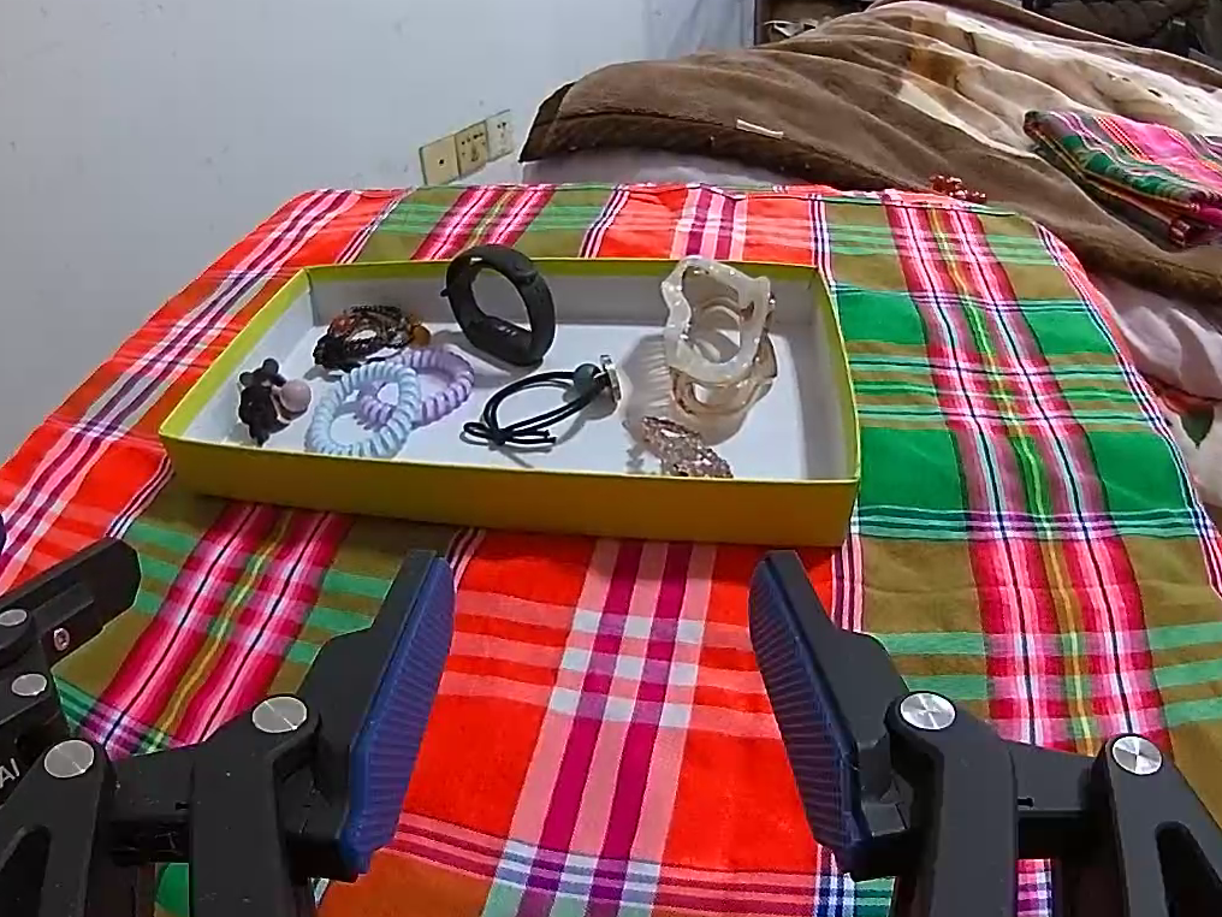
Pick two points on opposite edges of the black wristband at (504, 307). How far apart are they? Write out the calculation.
Real span ≈ 6.1 cm
Edges: (474, 246), (533, 365)
Apparent span = √((533 - 474)² + (365 - 246)²) = 133 px
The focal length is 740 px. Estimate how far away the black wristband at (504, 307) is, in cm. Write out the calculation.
Distance = focal length × real span / apparent span = 740 × 6.1 / 133 = 33.9 cm
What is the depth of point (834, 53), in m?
0.78
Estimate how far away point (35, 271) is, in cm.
74.4
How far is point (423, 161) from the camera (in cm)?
129.5
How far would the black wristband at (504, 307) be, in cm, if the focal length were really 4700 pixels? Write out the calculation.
Distance = focal length × real span / apparent span = 4700 × 6.1 / 133 = 215.6 cm
